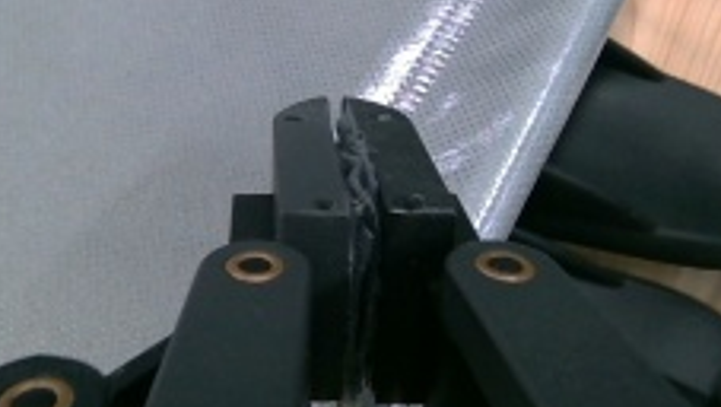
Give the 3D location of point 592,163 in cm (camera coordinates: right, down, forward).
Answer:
(9.3, -1.7, 29.6)

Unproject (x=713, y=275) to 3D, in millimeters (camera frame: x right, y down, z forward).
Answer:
(159, 32, 342)

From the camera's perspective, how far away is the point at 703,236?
29.6 cm

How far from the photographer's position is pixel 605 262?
1.024 ft

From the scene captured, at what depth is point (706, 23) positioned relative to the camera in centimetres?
40.9

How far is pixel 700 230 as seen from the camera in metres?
0.296

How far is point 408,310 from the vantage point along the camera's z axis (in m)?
0.086

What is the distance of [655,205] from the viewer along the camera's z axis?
0.295m

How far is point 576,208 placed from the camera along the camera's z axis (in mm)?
293

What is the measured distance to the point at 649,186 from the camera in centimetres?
29.7

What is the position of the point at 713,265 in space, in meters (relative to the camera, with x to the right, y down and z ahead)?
(0.142, 0.024, 0.304)

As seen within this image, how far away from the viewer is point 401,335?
0.087 metres
